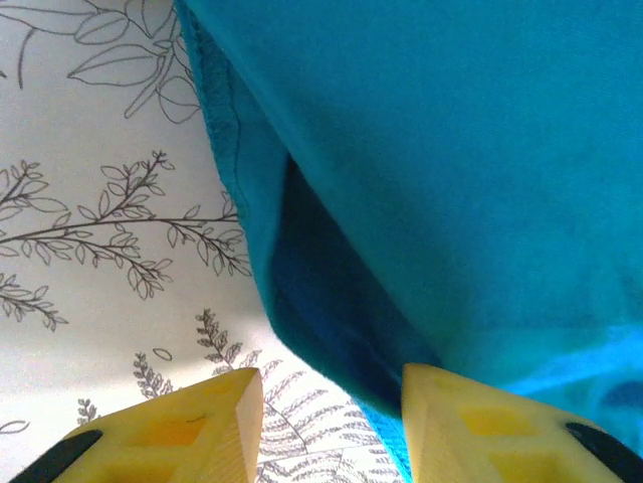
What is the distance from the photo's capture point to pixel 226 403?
0.073m

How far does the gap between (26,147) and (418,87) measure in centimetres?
8.7

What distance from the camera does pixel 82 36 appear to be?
7.9 cm

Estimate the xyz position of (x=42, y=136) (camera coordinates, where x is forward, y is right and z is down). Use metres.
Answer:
(0.082, -0.060, -0.022)

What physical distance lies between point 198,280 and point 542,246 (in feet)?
0.294

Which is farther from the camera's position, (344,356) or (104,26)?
(344,356)

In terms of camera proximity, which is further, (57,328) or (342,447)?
(342,447)

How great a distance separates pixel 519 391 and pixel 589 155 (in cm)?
6.7

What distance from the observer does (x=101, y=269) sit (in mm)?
91

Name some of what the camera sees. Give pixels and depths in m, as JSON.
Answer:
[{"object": "t-shirt", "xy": [453, 180], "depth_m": 0.096}]

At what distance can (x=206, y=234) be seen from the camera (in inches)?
3.76

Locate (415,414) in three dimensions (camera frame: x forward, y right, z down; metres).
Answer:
(0.081, 0.019, 0.036)

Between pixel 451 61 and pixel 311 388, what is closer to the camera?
pixel 451 61

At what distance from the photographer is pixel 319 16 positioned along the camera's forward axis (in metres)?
0.084

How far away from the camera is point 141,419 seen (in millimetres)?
68

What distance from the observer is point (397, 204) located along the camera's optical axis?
96 mm

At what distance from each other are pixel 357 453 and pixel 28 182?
0.116 m

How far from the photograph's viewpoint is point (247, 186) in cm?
9.3
